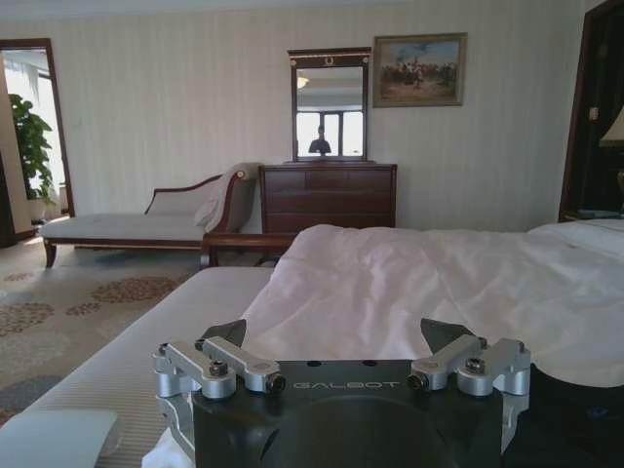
How far is the surface at x=472, y=256 from where the picture was taken? Roughly is fine. -> 1.3 m or so.
How far is the surface at x=109, y=237 from where the picture was taken? Roughly is fine. -> 3.2 m or so.
How far is the surface at x=319, y=319 from where the picture was taken? Roughly is fine. -> 0.8 m or so.
How far is the surface at x=279, y=144 from where the picture was taken? Roughly is fine. -> 3.6 m or so.
How far is the surface at x=419, y=91 from where the picture was taken? Roughly is fine. -> 3.4 m or so.
How far is the surface at x=488, y=290 from where the picture was taken? Roughly is fine. -> 1.0 m or so.
